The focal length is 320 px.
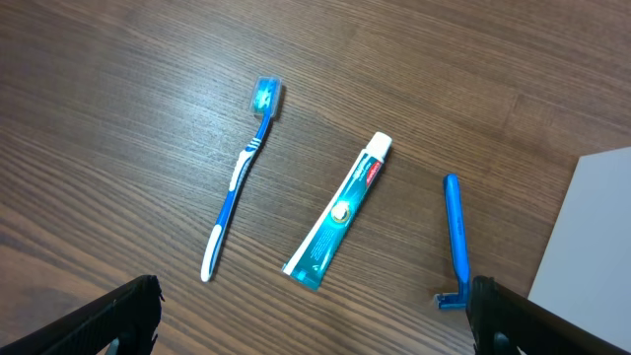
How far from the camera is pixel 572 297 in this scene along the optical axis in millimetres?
239

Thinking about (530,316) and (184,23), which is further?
(184,23)

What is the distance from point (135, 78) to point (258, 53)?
0.381ft

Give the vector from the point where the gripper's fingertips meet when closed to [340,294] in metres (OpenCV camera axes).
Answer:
(0.022, 0.066, 0.179)

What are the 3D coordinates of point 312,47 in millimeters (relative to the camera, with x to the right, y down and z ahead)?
(-4, -122, 299)

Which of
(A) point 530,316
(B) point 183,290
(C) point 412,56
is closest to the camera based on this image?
(A) point 530,316

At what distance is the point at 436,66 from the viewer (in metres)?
0.298

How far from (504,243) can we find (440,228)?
58mm

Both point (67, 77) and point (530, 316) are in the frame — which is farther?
point (67, 77)

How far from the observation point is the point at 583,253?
0.244 metres

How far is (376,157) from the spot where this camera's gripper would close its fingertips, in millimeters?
185

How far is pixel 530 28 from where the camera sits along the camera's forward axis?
303 mm

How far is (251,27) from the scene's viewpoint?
0.301 meters

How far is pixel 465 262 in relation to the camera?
0.261 metres

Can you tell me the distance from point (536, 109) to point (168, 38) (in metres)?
0.350

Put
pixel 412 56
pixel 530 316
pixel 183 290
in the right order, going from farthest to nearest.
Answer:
pixel 412 56
pixel 183 290
pixel 530 316

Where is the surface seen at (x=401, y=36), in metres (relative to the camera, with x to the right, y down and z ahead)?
(0.081, -0.134, 0.301)

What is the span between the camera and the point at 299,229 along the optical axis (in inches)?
11.02

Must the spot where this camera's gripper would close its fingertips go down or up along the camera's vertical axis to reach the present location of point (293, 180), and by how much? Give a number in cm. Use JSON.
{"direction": "up", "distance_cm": 3.2}

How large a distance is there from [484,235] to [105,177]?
0.341 m

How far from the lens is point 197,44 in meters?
0.298

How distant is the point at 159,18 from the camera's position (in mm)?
301

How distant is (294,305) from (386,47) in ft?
0.812

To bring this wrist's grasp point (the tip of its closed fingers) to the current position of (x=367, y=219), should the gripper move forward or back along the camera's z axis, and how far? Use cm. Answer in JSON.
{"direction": "forward", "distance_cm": 18.6}

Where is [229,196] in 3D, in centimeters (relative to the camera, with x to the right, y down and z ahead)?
(-7.5, 1.6, 27.5)

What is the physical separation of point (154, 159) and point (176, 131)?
3.2 centimetres
